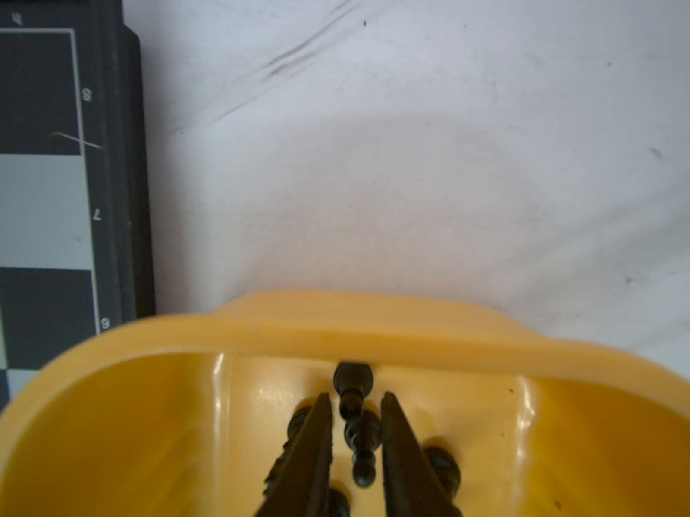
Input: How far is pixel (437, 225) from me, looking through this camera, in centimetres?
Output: approximately 11.1 cm
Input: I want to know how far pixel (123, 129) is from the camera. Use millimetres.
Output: approximately 92 mm
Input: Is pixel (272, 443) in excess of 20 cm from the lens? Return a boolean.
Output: false
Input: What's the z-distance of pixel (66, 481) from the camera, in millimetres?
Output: approximately 75 mm
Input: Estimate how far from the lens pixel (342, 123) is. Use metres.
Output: approximately 0.107 m
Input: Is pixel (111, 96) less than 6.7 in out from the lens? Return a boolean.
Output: true
